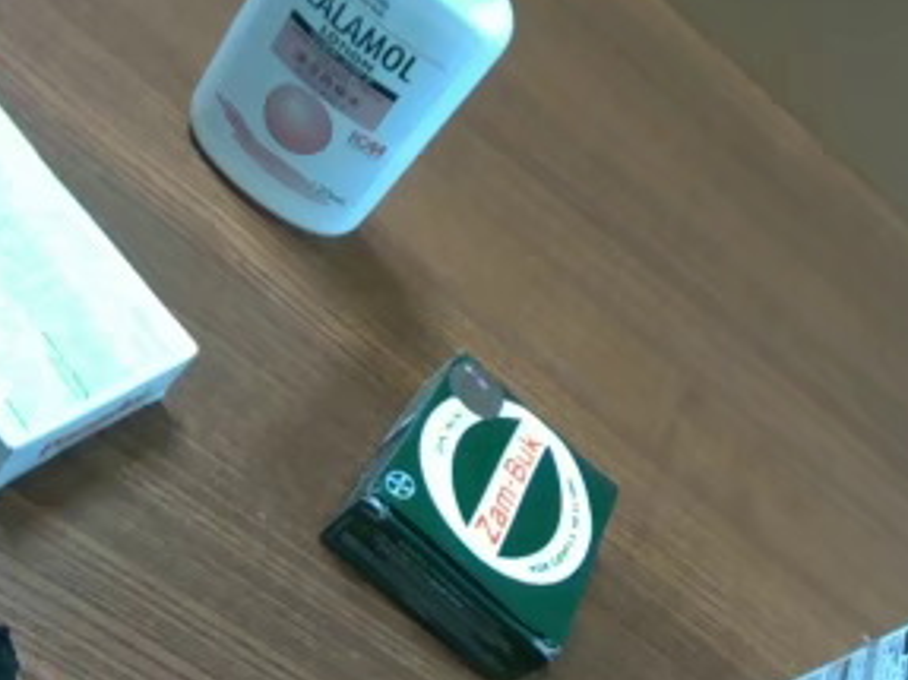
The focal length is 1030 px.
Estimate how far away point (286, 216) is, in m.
0.31
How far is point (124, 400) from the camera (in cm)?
22.1
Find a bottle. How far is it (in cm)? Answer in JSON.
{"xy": [368, 36], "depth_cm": 26.0}
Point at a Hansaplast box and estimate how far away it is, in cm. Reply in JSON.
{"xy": [472, 520], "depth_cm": 25.3}
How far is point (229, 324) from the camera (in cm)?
27.6
